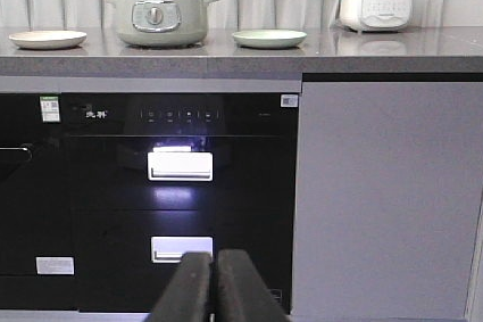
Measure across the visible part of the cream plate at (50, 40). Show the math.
Real size ≈ 17.9 cm
Edge pixels: (11, 40), (83, 40)
Apparent size = 83 - 11 = 72 px
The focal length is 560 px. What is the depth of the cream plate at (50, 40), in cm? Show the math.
Depth = focal length * real size / apparent size = 560 * 17.9 / 72 = 139.2 cm
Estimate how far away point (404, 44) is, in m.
1.488
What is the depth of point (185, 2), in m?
1.407
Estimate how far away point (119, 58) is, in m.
1.336
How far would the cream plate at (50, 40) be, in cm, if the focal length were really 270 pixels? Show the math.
Depth = focal length * real size / apparent size = 270 * 17.9 / 72 = 67.1 cm
